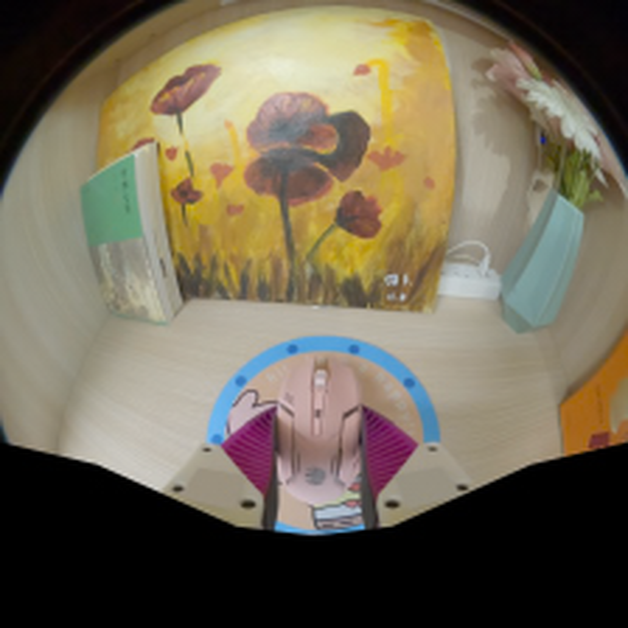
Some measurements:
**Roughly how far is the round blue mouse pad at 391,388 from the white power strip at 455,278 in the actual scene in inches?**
Around 7.0 inches, point to point.

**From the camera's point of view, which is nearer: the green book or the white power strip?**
The green book is closer.

